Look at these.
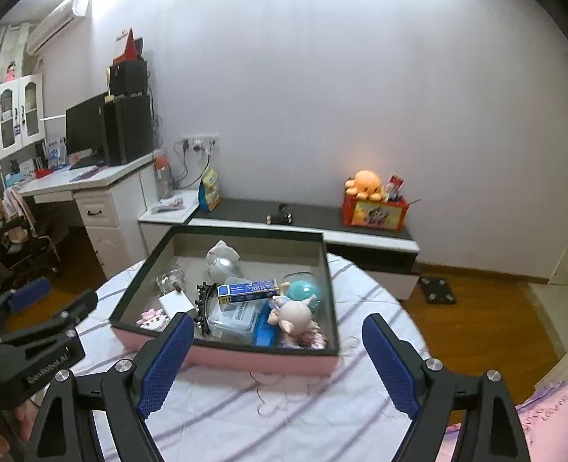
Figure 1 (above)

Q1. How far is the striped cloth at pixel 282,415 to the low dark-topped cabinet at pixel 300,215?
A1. around 1124 millimetres

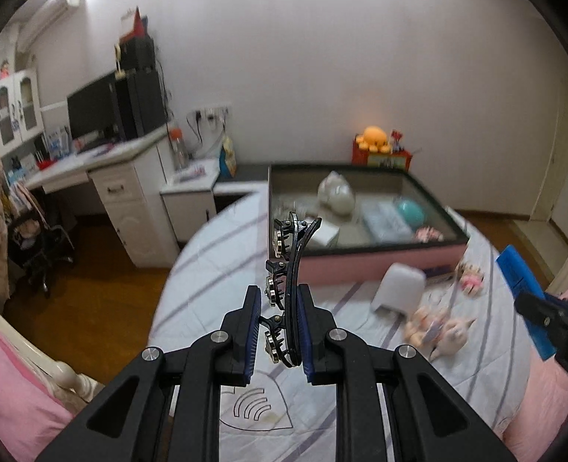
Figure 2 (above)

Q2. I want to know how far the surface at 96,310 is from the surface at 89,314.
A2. around 61 millimetres

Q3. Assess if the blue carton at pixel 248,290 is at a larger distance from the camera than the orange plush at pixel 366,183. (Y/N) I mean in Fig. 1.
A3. N

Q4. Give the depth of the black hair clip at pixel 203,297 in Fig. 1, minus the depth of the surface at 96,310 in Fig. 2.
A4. -608 millimetres

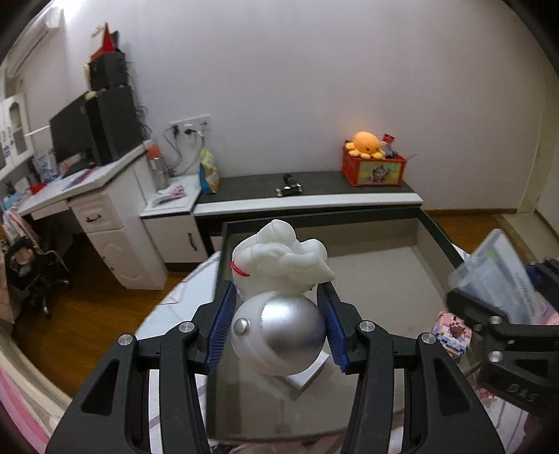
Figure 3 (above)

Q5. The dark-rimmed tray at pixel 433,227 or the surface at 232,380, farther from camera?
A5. the dark-rimmed tray at pixel 433,227

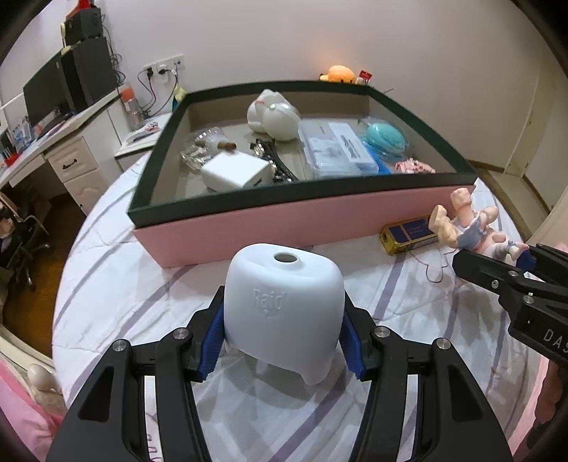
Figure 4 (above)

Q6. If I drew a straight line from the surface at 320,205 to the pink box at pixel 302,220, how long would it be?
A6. around 14 millimetres

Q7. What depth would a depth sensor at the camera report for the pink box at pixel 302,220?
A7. around 132 millimetres

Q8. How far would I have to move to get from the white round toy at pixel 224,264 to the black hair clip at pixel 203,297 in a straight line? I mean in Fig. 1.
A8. around 59 millimetres

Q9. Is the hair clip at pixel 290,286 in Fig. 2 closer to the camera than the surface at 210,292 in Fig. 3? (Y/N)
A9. Y

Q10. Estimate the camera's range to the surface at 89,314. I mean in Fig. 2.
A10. around 896 millimetres

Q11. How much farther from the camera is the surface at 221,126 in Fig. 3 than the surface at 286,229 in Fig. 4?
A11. 920 millimetres

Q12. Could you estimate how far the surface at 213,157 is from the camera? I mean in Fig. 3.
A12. around 1168 millimetres

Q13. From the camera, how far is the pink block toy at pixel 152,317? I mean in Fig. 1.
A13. around 270 millimetres

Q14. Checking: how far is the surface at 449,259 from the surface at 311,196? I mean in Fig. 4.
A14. around 138 millimetres

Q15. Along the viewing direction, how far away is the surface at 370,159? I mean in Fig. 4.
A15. around 167 millimetres

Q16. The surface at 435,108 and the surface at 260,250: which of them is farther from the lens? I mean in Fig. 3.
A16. the surface at 435,108

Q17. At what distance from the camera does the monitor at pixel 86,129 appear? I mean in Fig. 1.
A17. around 1078 millimetres

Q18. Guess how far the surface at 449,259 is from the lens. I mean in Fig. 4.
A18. around 146 millimetres

